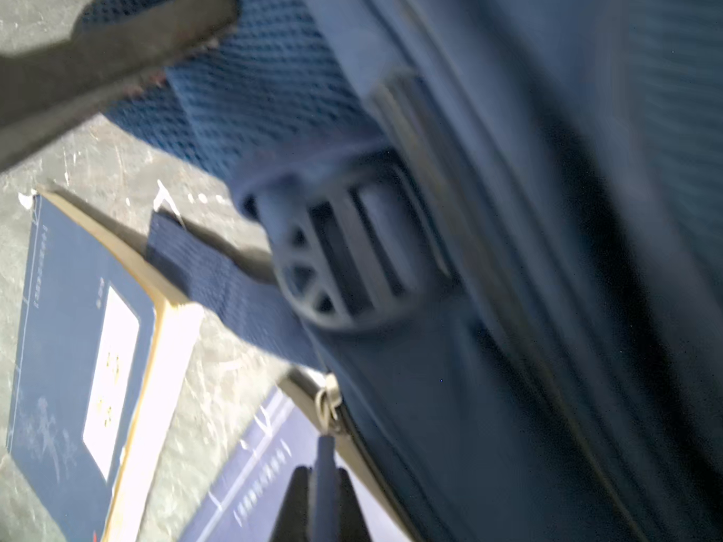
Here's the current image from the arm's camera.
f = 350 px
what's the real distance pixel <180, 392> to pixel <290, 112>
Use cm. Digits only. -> 14.3
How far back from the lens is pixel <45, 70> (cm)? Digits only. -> 6.5
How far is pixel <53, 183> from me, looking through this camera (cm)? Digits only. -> 18.7
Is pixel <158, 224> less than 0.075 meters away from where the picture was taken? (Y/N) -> N
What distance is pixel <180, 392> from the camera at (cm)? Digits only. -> 16.6
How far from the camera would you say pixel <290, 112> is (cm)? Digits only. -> 8.7
